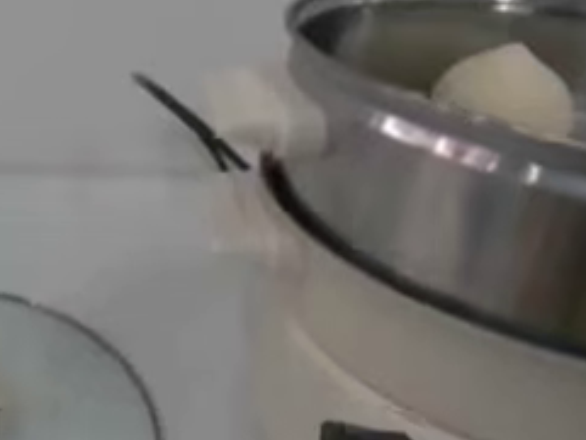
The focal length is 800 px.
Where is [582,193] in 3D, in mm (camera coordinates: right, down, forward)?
(88, -8, 275)

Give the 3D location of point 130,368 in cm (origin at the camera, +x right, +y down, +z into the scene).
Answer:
(-9.6, 8.7, 46.2)

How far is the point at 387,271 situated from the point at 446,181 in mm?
45

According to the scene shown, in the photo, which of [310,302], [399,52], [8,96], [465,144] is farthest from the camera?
[8,96]

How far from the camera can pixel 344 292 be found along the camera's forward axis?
337mm

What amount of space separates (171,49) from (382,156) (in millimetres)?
380

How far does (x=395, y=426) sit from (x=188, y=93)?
1.303 ft

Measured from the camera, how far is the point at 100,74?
0.643 m

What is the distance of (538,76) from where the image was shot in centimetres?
45.3

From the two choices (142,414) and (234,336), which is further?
(234,336)

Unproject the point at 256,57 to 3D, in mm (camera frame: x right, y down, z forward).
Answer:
(-32, -132, 664)

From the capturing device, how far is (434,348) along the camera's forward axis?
31.8 centimetres

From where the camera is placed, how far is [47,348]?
1.527 feet

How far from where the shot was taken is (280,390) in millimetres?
388

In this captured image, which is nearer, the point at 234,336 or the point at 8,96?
the point at 234,336

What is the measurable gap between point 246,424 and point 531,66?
242 mm

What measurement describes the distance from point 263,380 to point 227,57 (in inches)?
13.11

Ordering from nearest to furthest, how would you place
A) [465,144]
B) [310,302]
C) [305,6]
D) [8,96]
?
[465,144] < [310,302] < [305,6] < [8,96]

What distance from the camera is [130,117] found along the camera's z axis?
0.665m

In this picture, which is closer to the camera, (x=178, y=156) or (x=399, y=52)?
(x=399, y=52)

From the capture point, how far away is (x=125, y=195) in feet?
2.150

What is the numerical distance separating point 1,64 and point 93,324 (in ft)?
0.829

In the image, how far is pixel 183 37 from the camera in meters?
0.644
